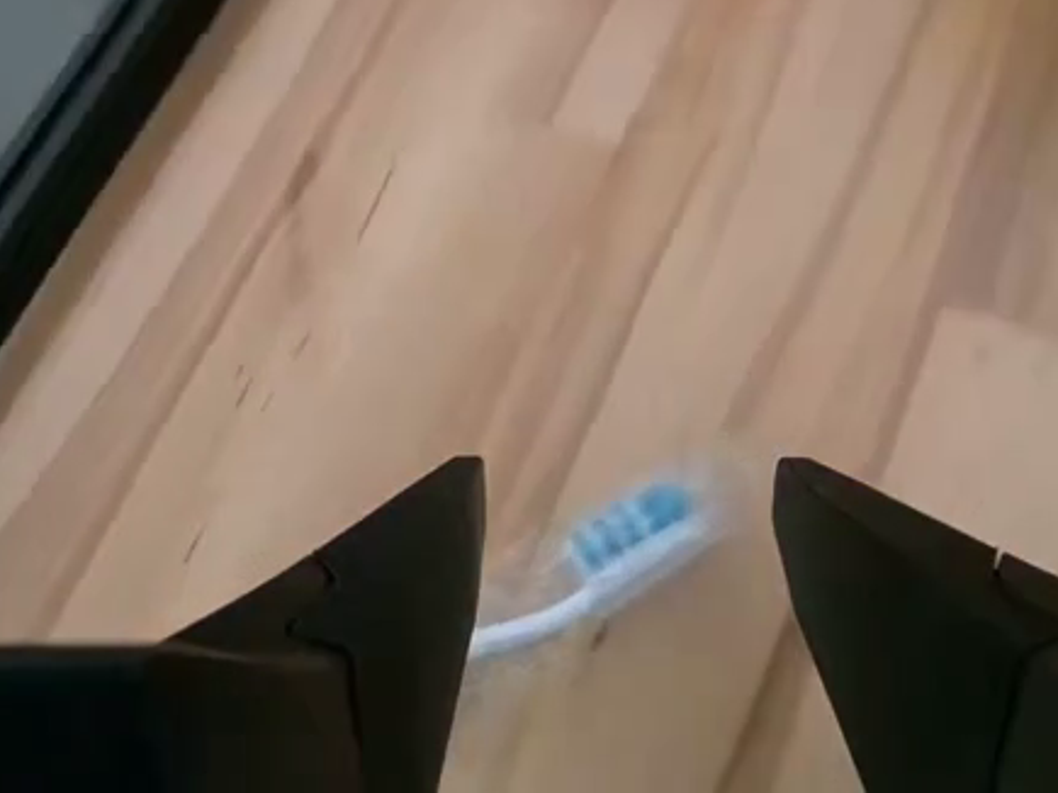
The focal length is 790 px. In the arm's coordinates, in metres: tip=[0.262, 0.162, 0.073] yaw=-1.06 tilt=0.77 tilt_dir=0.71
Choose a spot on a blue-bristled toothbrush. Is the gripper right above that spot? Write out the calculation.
Blue-bristled toothbrush: at (616, 555)
Spot straight below the gripper: (677, 578)
Offset right in the picture ≈ -0.013 m
Offset up in the picture ≈ 0.005 m
Picture right, in the arm's axes = (cos(yaw), sin(yaw)) = (cos(-1.06), sin(-1.06)) = (0.489, -0.872)
Picture up, in the arm's axes = (-sin(yaw), cos(yaw)) = (0.872, 0.489)
Move = offset right · picture right + offset up · picture up = -0.013 · (0.489, -0.872) + 0.005 · (0.872, 0.489) = (-0.002, 0.014) m
Target = tip + move = (0.262, 0.162) + (-0.002, 0.014) = (0.260, 0.176) m
Length of the move = √((-0.002)² + 0.014²) = 0.014 m
Lined up (within 0.02 m)? 0.014 < 0.02, so yes
